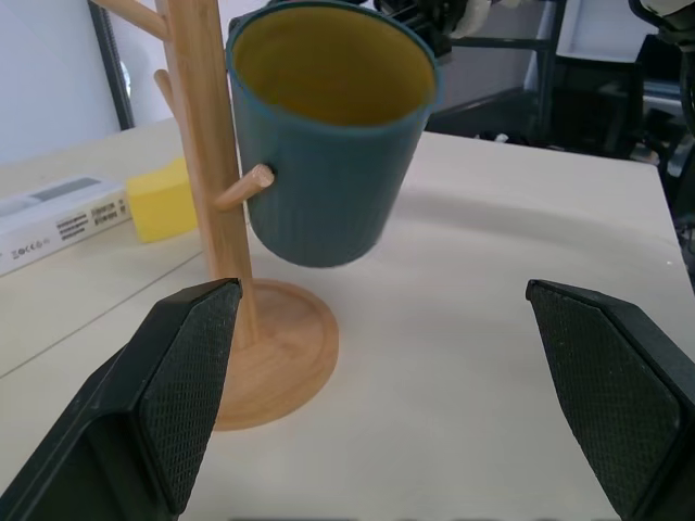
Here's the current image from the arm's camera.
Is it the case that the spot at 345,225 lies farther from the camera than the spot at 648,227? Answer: no
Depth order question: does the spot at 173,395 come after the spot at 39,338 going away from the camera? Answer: no
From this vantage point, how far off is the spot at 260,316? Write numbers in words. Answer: eleven inches
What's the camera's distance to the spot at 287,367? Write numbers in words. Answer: ten inches
